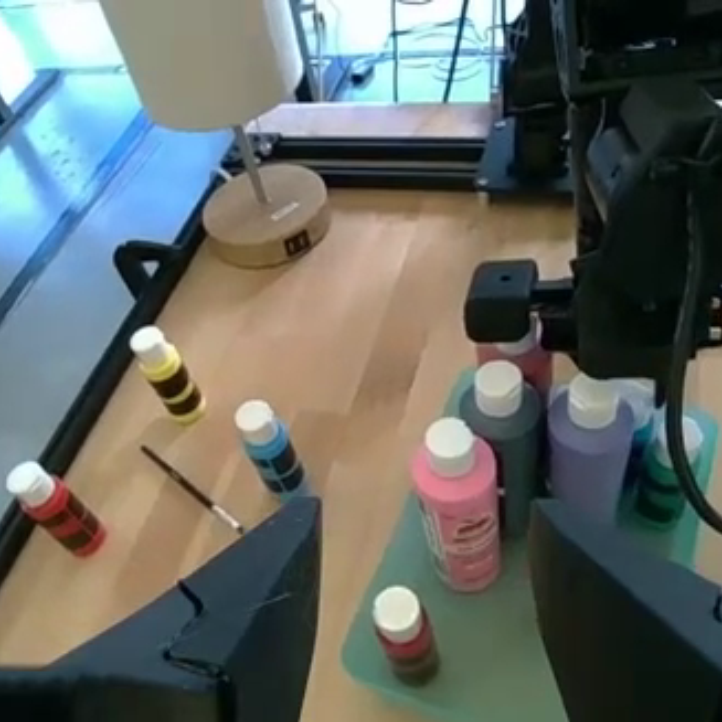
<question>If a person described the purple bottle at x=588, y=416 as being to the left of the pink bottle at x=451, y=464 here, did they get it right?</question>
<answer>No.</answer>
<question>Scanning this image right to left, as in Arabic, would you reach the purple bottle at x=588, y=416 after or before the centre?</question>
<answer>Before.</answer>
